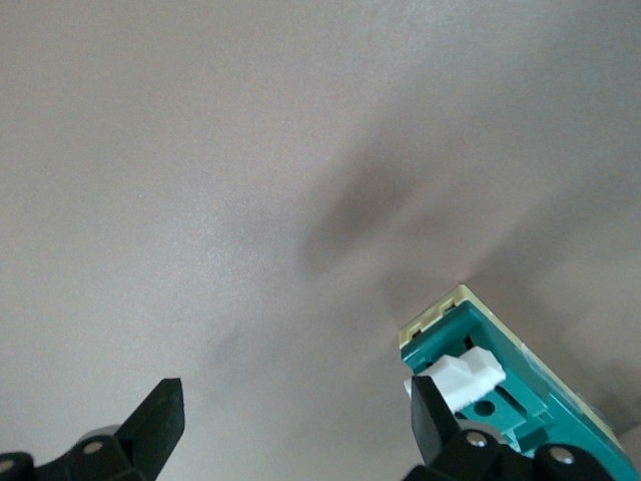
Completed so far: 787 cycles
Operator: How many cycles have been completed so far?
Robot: So far, 787 cycles have been completed.
Operator: From where this photo was taken, how far away is the point @ (463,376)? Tell me briefly.
Robot: The camera is 155 mm from the point @ (463,376).
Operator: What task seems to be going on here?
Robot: The gripper seems to be handling or reaching for a teal plastic part with a white piece on it, though the exact goal isn't clear.
Operator: For this image, determine the depth of the spot at pixel (54,212). Tell me briefly.
Robot: 224 mm, roughly.
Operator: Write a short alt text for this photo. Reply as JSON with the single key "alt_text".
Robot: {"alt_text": "Black gripper fingers over a plain grey surface, with a teal and cream plastic object holding a white piece at the lower right."}
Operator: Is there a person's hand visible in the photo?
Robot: No, there is no person's hand in view.
